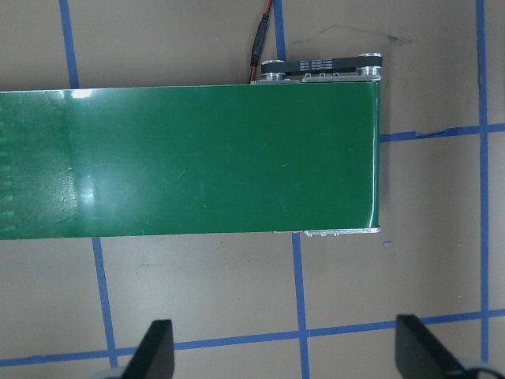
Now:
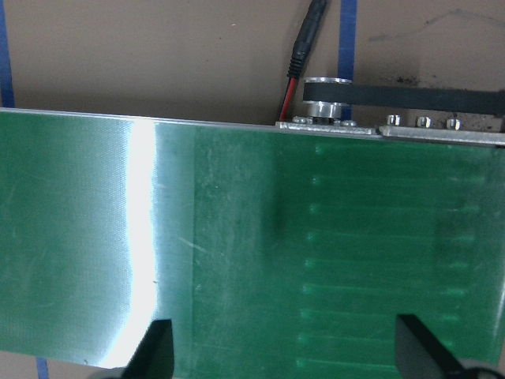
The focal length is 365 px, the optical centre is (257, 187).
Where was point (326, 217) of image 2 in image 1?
[281, 128]
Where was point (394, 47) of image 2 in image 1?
[306, 46]
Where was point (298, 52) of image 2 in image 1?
[255, 51]
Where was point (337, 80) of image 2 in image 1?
[278, 61]
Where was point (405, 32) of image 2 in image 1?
[310, 38]
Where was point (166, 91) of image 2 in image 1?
[180, 80]
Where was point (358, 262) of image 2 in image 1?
[301, 150]
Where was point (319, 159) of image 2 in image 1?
[274, 98]
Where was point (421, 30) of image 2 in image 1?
[318, 36]
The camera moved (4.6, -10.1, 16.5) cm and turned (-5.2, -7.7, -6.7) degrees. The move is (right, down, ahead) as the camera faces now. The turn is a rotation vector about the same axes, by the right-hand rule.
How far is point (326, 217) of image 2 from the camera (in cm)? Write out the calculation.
Same point in image 1: (281, 128)
Lens distortion: small
With the camera's turn undone = (281, 128) rotated by (5.2, 7.7, 6.7) degrees = (341, 98)
Parallax in y = 98 - 217 = -119 px
Pixels from centre = 98 - 187 = -89 px
Depth = (focal length * move down - pixels from centre * move ahead) / parallax = (365 * (-10.1) - (-89) * 16.5) / (-119) = (-3686.5 - (-1468.5)) / (-119) = -2218 / (-119) = 18.6 cm
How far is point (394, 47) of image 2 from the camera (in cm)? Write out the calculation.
Same point in image 1: (306, 46)
Lens distortion: small
With the camera's turn undone = (306, 46) rotated by (5.2, 7.7, 6.7) degrees = (380, 12)
Parallax in y = 12 - 47 = -35 px
Pixels from centre = 12 - 187 = -175 px
Depth = (focal length * move down - pixels from centre * move ahead) / parallax = (365 * (-10.1) - (-175) * 16.5) / (-35) = (-3686.5 - (-2887.5)) / (-35) = -799 / (-35) = 22.8 cm
